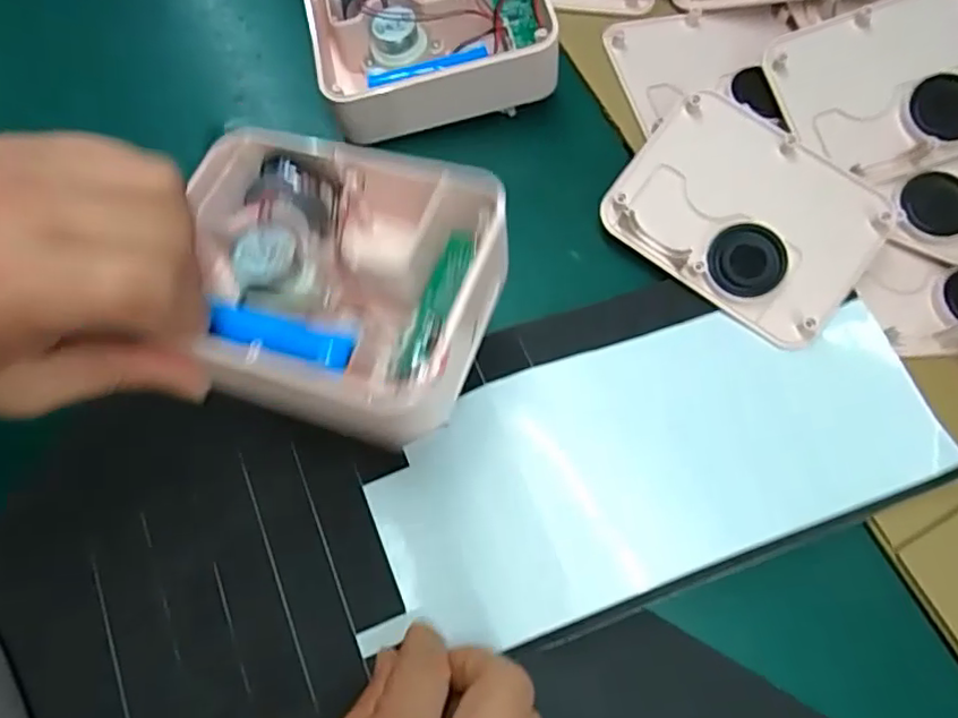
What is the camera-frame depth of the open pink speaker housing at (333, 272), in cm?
25.2
